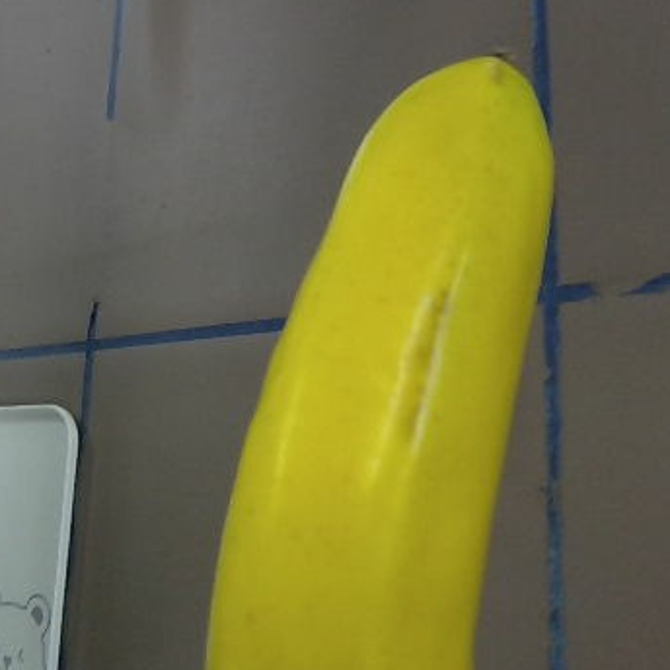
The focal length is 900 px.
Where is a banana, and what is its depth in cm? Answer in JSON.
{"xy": [367, 482], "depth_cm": 13.0}
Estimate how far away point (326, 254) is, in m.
0.160
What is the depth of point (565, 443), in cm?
48.9
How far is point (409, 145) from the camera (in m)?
0.163
